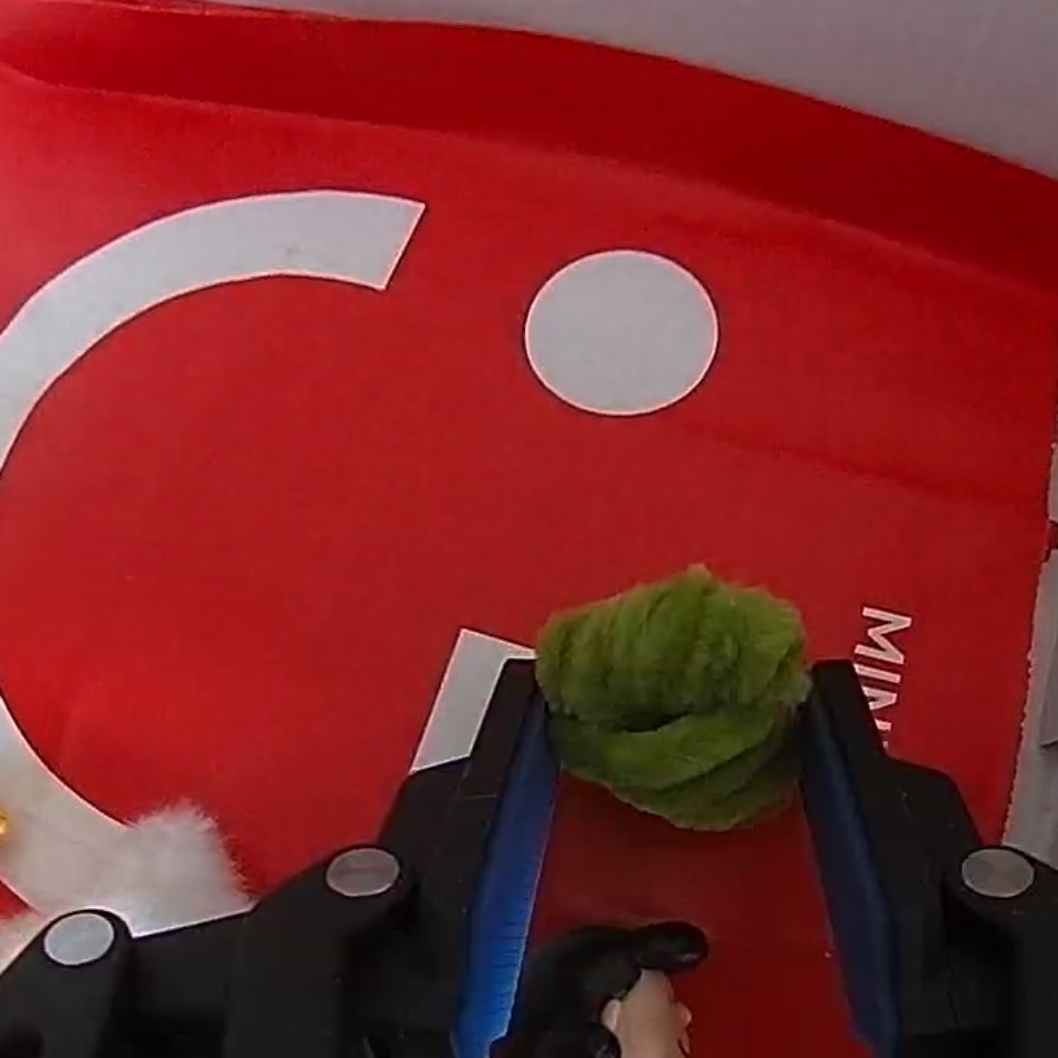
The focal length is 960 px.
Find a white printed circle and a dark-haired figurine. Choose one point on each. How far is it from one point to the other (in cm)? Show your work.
White printed circle: pixel (621, 329), depth: about 15.9 cm
Dark-haired figurine: pixel (596, 1027), depth: about 9.1 cm
Difference across the image: about 8.4 cm
Depth difference = 15.9 - 9.1 = 6.8 cm
Distance = sqrt(difference across the image^2 + depth difference^2) = sqrt(8.4^2 + 6.8^2) = 10.8 cm
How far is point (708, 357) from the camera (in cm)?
15.8
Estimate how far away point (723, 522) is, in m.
0.15
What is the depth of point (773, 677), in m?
0.10
